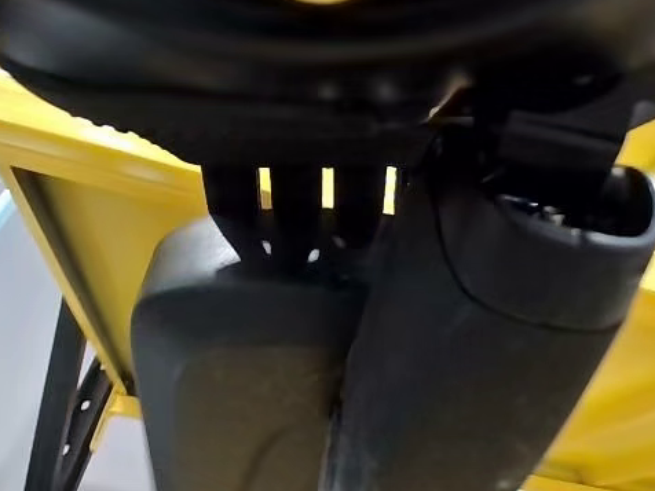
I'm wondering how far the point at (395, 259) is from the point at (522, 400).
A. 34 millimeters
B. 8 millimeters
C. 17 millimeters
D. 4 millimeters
A

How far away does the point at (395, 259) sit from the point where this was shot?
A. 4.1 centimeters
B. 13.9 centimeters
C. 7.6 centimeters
C

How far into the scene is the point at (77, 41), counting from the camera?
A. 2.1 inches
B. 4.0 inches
A

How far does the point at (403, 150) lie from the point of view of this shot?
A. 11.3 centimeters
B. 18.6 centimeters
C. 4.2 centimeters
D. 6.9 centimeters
D

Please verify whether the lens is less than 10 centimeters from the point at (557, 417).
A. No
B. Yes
B

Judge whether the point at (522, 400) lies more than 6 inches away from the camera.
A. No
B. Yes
A

